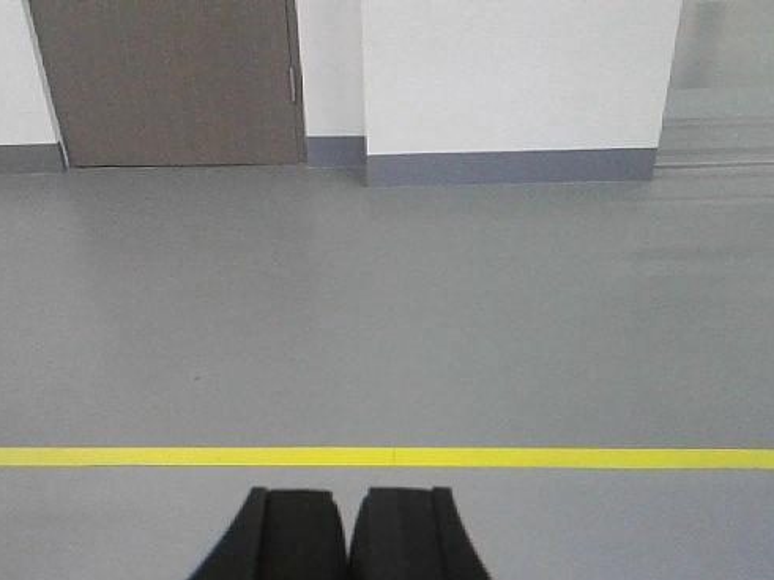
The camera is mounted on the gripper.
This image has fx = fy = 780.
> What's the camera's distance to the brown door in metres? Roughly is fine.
Its depth is about 2.84 m.
